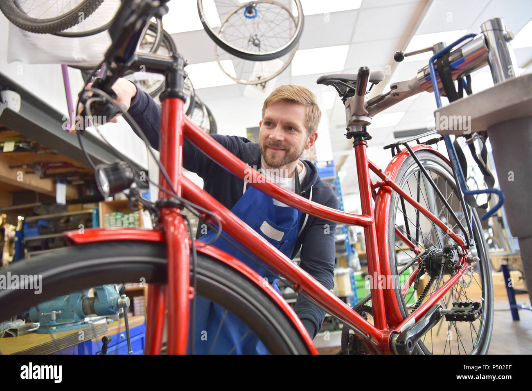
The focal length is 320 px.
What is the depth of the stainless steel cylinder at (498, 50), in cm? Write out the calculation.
Edge pixels: (492, 18), (507, 79)
Actual size ≈ 13.3 cm
Size in the image = √((507 - 492)² + (79 - 18)²) = 63 px
Depth = focal length · actual size / size in the image = 320 · 13.3 / 63 = 67.6 cm
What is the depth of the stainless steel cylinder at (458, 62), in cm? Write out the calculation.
Edge pixels: (420, 87), (486, 46)
Actual size ≈ 17.7 cm
Size in the image = √((486 - 420)² + (87 - 46)²) = 78 px
Depth = focal length · actual size / size in the image = 320 · 17.7 / 78 = 72.6 cm
